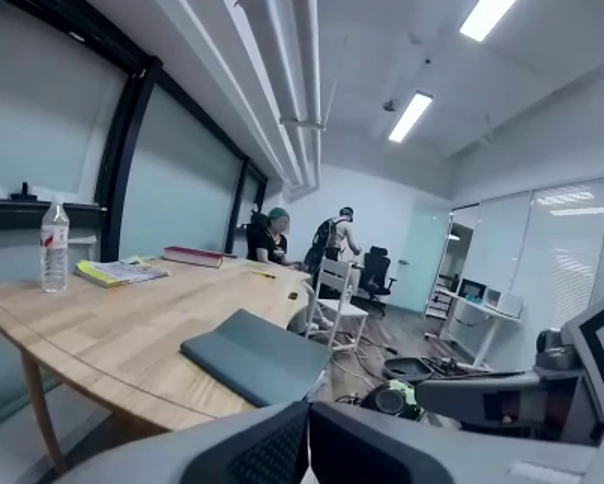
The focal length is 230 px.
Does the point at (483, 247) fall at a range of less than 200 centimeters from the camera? no
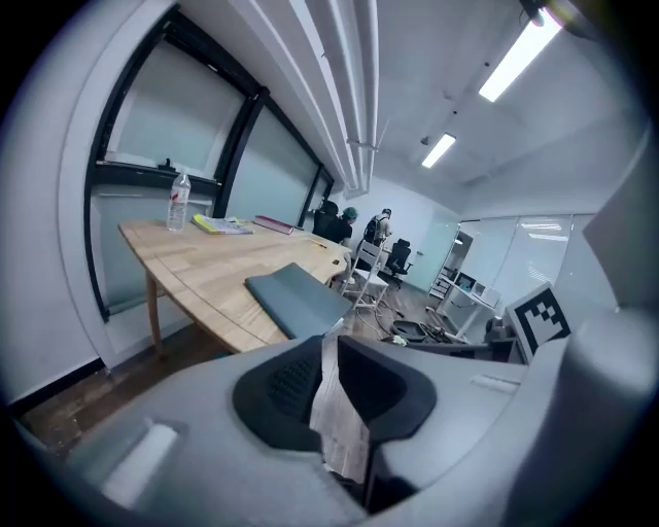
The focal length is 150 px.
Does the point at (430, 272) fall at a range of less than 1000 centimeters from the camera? yes
